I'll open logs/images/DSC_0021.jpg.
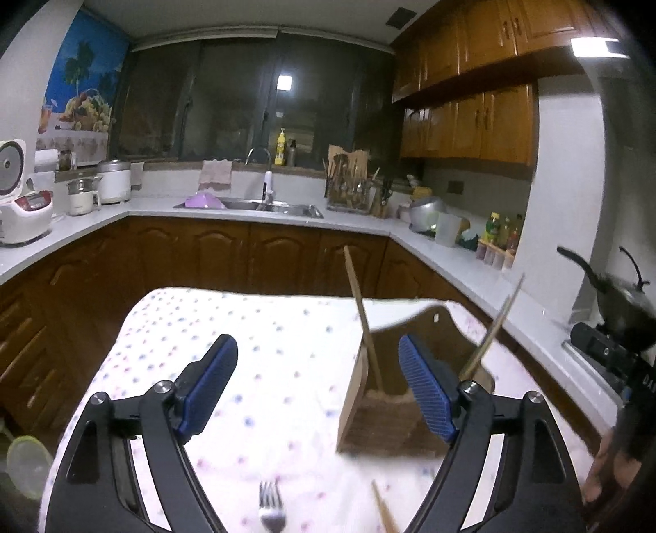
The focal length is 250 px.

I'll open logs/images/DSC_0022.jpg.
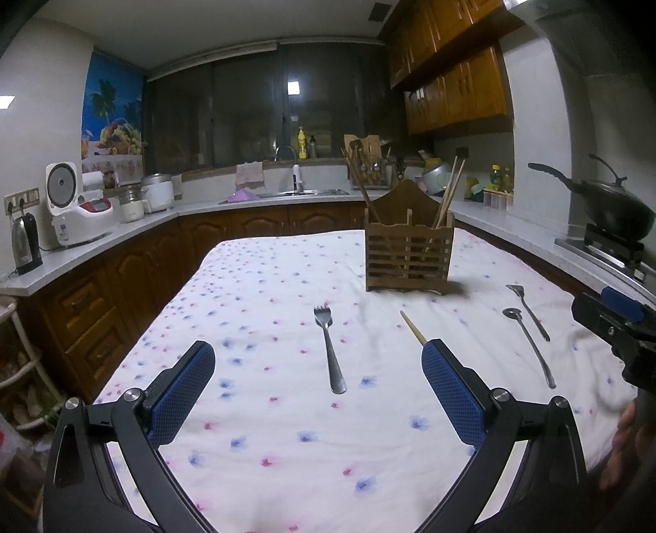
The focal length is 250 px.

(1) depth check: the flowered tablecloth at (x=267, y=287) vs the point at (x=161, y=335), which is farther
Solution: The flowered tablecloth at (x=267, y=287)
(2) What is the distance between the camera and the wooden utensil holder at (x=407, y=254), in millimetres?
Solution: ~384 millimeters
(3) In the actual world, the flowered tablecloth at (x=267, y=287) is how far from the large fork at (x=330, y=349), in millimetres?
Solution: ~201 millimeters
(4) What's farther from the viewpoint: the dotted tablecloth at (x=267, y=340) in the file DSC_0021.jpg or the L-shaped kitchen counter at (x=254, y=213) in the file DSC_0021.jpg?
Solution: The L-shaped kitchen counter
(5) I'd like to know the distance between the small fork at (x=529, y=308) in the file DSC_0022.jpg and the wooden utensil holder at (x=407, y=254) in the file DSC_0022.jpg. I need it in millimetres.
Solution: ~243 millimeters
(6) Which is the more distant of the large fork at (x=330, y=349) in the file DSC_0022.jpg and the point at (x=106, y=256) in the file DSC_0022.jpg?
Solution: The point at (x=106, y=256) in the file DSC_0022.jpg
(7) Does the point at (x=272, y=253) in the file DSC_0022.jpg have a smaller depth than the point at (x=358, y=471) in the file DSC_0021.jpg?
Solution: No
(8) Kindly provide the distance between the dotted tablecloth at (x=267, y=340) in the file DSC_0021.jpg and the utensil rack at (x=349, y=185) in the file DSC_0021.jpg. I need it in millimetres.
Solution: ~1320 millimeters
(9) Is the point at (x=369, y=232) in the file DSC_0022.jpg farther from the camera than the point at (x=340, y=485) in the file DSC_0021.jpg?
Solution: Yes
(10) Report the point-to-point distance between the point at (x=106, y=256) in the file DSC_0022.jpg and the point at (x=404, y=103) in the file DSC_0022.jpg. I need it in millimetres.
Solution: ~2390 millimeters
